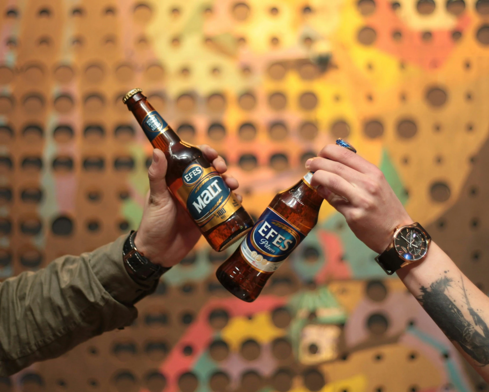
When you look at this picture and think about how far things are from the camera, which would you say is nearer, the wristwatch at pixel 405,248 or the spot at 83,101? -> the wristwatch at pixel 405,248
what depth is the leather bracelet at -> 64.6 cm
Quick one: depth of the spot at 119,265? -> 64.0 cm
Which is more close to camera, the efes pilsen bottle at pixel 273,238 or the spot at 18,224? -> the efes pilsen bottle at pixel 273,238
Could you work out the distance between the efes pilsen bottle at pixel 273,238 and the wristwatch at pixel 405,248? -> 14.6 cm
